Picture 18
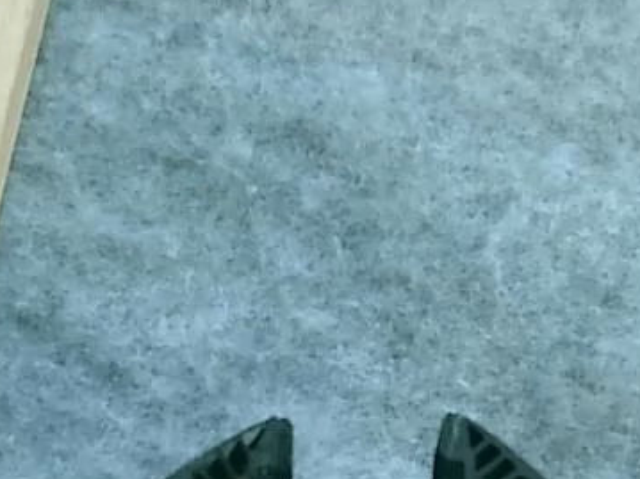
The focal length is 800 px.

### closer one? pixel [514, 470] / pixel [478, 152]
Pixel [514, 470]

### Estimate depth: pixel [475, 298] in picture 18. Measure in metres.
0.164 meters

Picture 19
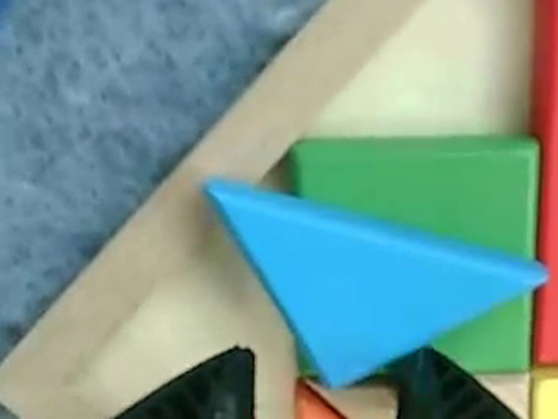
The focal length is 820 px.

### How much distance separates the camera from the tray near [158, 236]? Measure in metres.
0.121 meters

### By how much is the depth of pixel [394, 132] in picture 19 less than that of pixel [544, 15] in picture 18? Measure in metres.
0.072 meters

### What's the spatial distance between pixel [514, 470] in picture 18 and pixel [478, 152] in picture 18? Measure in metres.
0.089 meters

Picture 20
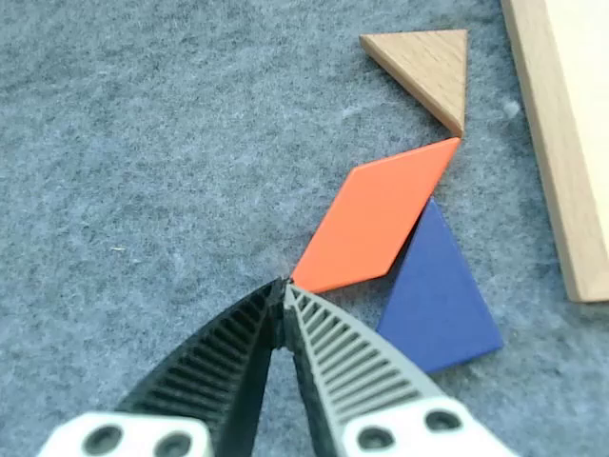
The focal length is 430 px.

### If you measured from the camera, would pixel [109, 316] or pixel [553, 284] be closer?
Pixel [553, 284]

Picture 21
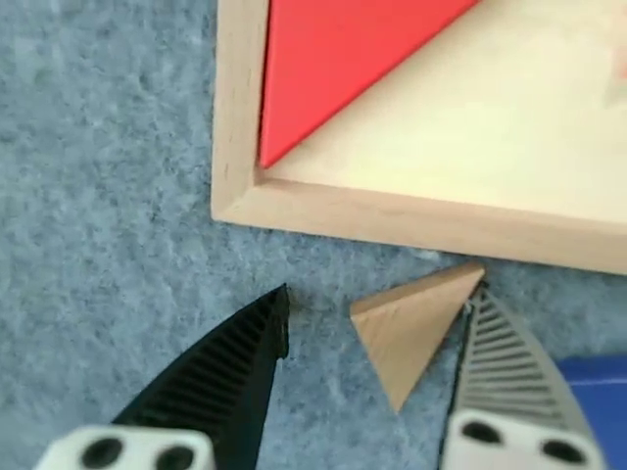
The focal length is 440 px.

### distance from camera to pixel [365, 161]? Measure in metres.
0.102 meters

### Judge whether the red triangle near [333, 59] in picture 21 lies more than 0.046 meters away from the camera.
Yep

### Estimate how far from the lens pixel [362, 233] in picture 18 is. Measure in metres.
0.166 meters

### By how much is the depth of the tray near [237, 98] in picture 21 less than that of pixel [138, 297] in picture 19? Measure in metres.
0.031 meters

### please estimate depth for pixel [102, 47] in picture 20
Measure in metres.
0.174 meters

